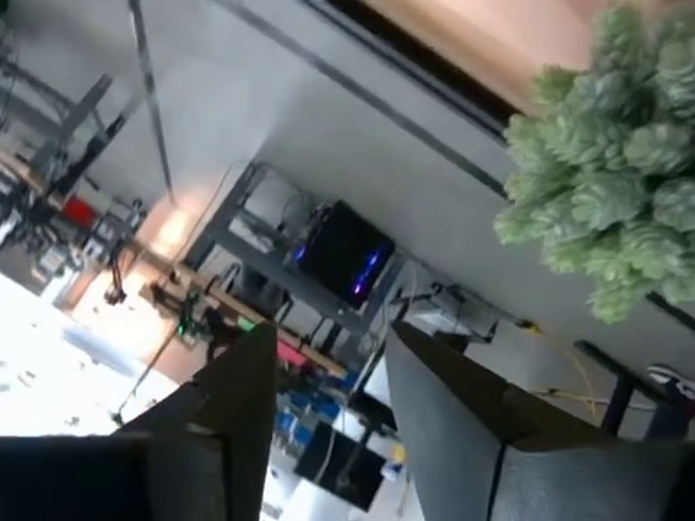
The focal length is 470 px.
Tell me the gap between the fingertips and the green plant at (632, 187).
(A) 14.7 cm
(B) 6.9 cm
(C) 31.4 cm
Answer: (A)
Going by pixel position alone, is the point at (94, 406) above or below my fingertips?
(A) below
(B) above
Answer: (A)
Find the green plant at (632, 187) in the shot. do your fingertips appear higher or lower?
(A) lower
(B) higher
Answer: (A)
